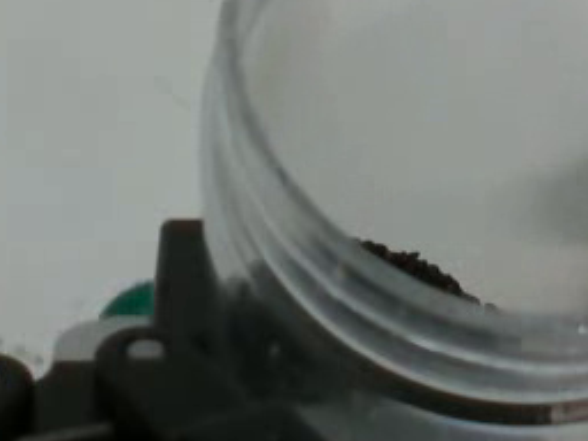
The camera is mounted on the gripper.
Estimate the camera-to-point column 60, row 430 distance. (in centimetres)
It's roughly 14.0 cm from the lens.
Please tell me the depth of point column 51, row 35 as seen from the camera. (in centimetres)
Looks like 63.1 cm.
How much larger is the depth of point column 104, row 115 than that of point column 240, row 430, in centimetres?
47.8 cm behind.
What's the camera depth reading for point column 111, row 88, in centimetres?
I'd say 60.9 cm.
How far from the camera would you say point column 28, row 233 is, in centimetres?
Looks like 56.9 cm.
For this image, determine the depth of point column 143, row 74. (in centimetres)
It's 61.1 cm away.
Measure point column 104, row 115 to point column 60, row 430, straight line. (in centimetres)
That's roughly 46.8 cm.
